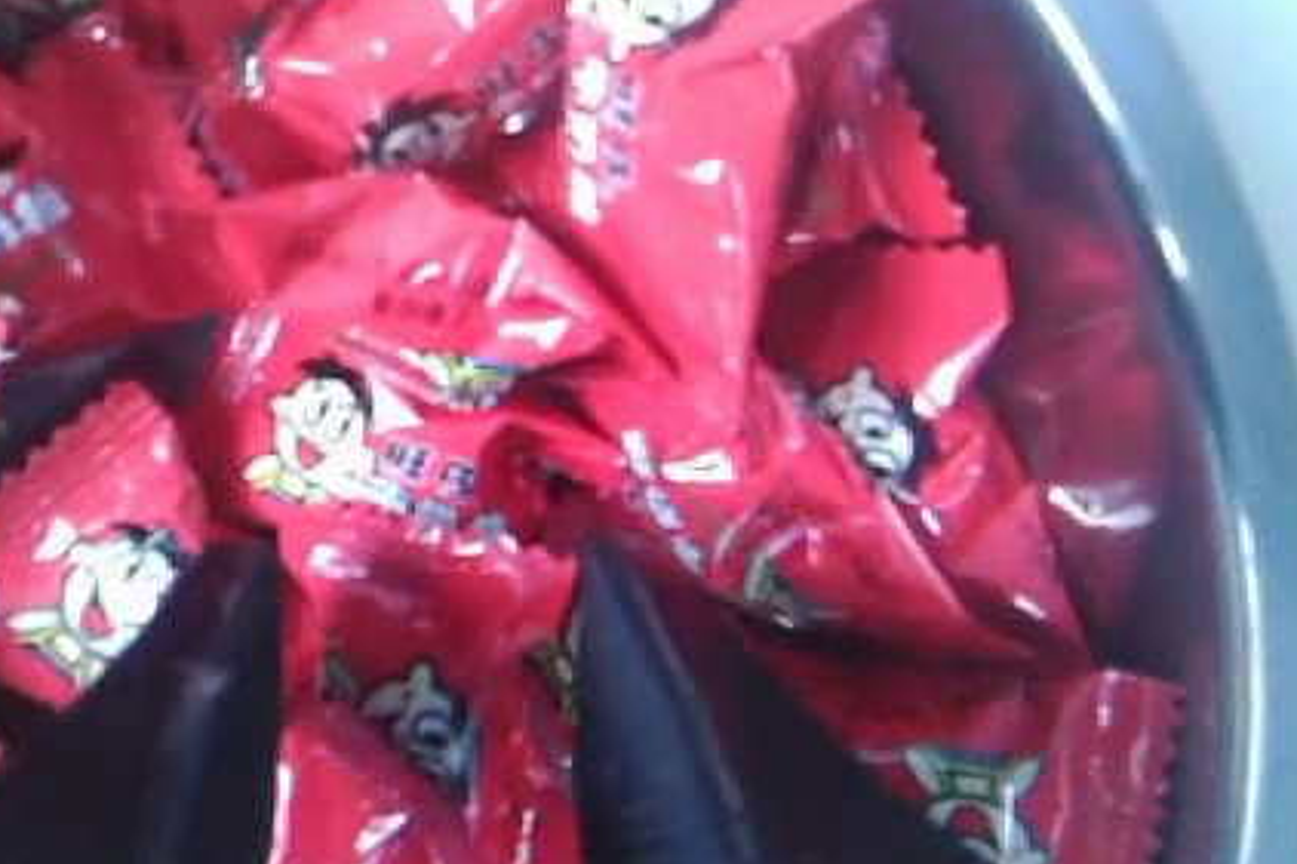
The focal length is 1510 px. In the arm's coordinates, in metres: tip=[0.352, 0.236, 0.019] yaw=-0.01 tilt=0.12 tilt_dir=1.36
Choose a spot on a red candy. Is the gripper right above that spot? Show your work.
Red candy: pixel (50, 576)
Spot straight below the gripper: (429, 539)
Gap right in the picture ≈ -0.034 m
Gap up in the picture ≈ -0.002 m
Picture right, in the arm's axes = (cos(yaw), sin(yaw)) = (cos(-0.01), sin(-0.01)) = (1.000, -0.010)
Picture up, in the arm's axes = (-sin(yaw), cos(yaw)) = (0.010, 1.000)
Move = gap right × picture right + gap up × picture up = -0.034 × (1.000, -0.010) + (-0.002) × (0.010, 1.000) = (-0.034, -0.002) m
New position = tip + move = (0.352, 0.236) + (-0.034, -0.002) = (0.318, 0.234) m
Length of the move = √((-0.034)² + (-0.002)²) = 0.034 m
Lined up (within 0.02 m)? 0.034 ≥ 0.02, so no
